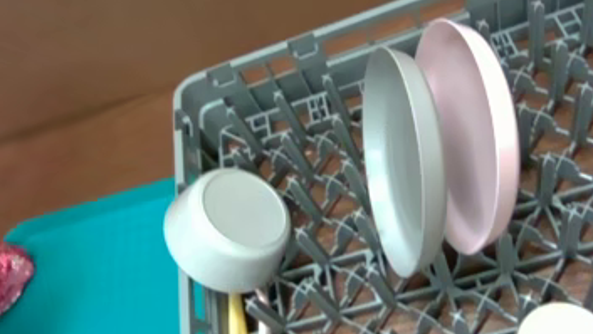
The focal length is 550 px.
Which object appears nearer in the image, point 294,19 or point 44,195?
point 294,19

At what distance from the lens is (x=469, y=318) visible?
1.514 feet

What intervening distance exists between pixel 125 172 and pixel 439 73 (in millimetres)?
436

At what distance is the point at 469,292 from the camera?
458mm

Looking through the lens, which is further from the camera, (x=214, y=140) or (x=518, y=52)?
(x=214, y=140)

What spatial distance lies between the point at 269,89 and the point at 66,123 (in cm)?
35.3

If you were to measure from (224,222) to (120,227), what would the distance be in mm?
244

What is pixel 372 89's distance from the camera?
19.35 inches

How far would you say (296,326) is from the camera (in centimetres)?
50.3

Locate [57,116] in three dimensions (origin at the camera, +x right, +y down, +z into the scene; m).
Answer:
(-0.343, -0.073, 0.792)

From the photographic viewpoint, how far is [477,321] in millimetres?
449

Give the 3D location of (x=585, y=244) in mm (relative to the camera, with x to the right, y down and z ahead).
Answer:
(244, 65, 452)

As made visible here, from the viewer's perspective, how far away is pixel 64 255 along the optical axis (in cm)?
66.6

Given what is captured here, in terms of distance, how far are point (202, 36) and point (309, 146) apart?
0.695ft

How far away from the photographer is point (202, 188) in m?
0.479

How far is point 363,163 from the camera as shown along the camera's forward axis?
0.572m

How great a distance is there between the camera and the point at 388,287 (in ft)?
1.487

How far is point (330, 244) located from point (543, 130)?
0.779 ft

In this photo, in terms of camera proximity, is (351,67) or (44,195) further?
(44,195)

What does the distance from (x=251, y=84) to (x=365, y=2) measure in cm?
18.6

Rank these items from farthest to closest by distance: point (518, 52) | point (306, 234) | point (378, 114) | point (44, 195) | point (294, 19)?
point (44, 195) > point (294, 19) > point (518, 52) > point (378, 114) > point (306, 234)

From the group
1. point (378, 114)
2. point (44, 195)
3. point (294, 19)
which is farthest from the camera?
point (44, 195)

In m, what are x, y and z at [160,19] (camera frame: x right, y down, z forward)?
(-0.165, -0.179, 0.667)
